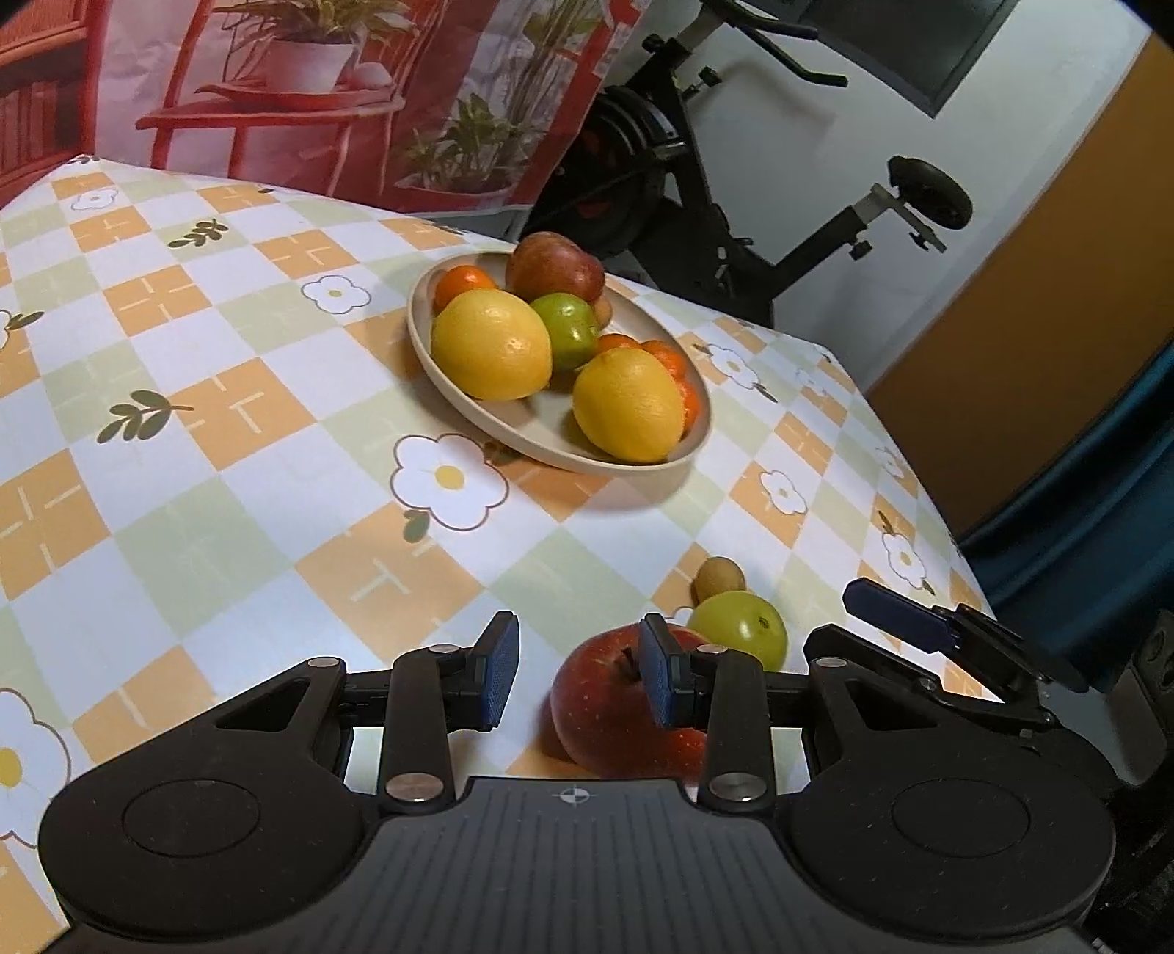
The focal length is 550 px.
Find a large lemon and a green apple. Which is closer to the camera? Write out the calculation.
Large lemon: at (491, 343), depth: about 24.8 cm
Green apple: at (735, 617), depth: about 21.8 cm
Compare the depths: 21.8 < 24.8
Closer: green apple
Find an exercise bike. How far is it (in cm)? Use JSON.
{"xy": [605, 197], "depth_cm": 120.3}
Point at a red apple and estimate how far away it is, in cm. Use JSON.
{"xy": [601, 713], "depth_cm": 14.2}
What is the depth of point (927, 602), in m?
0.37
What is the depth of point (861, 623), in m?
0.31
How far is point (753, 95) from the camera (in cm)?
111.4
